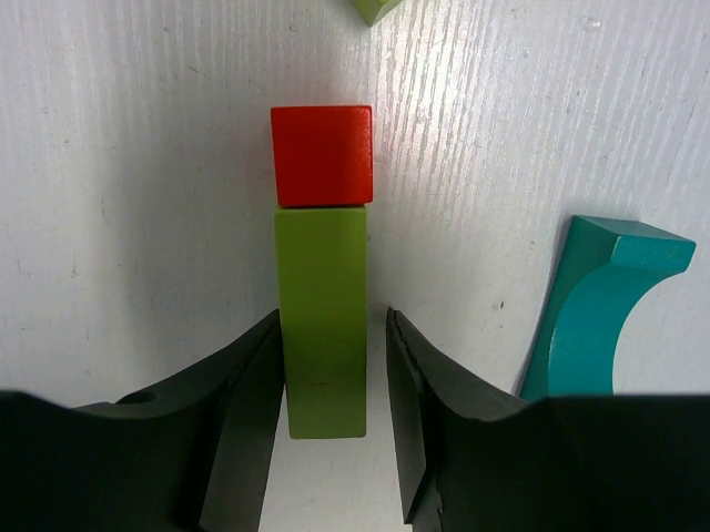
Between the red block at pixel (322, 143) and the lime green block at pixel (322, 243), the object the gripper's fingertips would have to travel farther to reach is the red block.
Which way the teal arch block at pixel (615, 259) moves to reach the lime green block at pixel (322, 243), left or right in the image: left.
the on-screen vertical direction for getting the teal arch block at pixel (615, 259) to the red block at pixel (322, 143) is up
